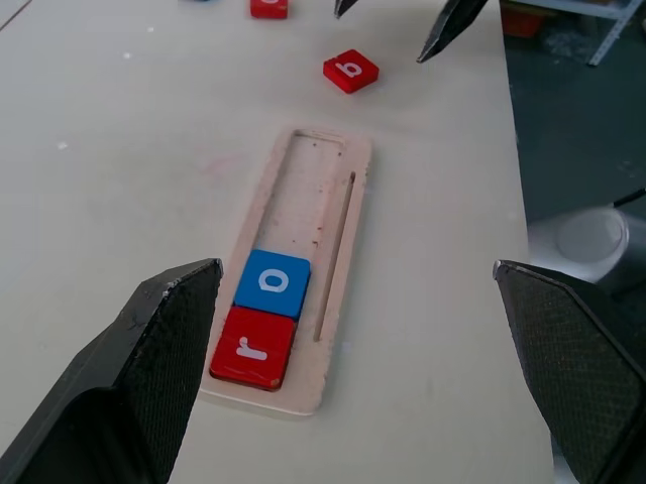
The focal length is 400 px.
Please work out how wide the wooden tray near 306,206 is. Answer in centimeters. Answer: 5.7 centimeters
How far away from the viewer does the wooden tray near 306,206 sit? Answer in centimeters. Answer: 22.1 centimeters
